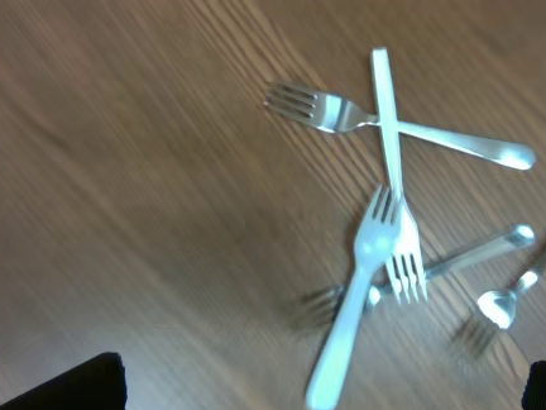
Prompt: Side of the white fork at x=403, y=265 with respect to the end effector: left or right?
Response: right

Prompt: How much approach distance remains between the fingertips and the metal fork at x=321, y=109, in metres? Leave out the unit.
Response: 0.221

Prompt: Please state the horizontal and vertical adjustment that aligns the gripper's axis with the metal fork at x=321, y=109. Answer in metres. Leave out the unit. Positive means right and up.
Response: [-0.004, 0.021]

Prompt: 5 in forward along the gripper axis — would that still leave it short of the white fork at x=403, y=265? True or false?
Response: true

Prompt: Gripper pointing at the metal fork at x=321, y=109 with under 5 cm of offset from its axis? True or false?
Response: true

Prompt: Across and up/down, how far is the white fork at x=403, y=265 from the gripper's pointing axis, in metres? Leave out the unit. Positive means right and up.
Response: [0.053, -0.075]

